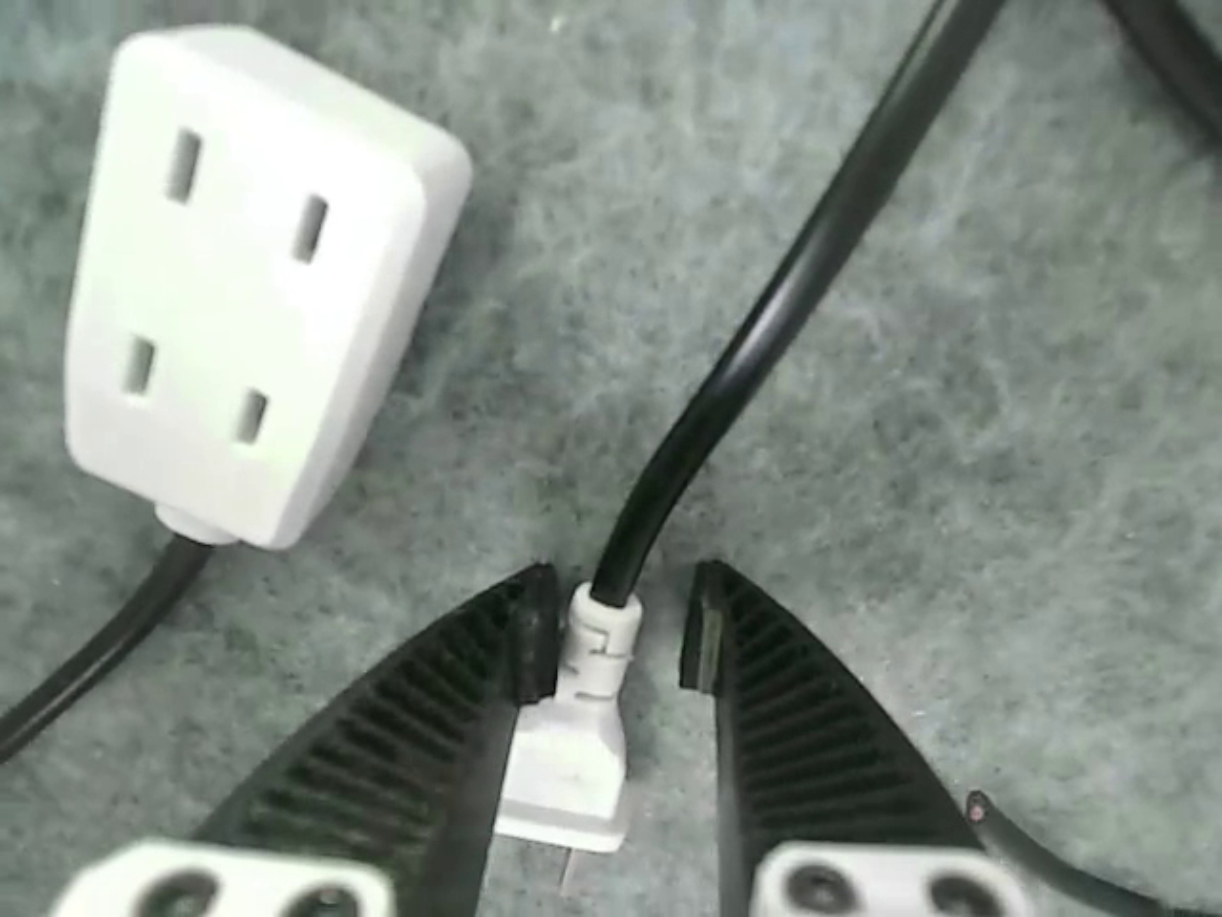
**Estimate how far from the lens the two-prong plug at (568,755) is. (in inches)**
It's about 4.7 inches away.

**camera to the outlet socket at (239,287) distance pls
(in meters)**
Looks like 0.083 meters.

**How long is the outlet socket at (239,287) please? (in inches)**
around 2.0 inches

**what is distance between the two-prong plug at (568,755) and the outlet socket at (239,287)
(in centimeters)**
Just about 7.4 centimeters.

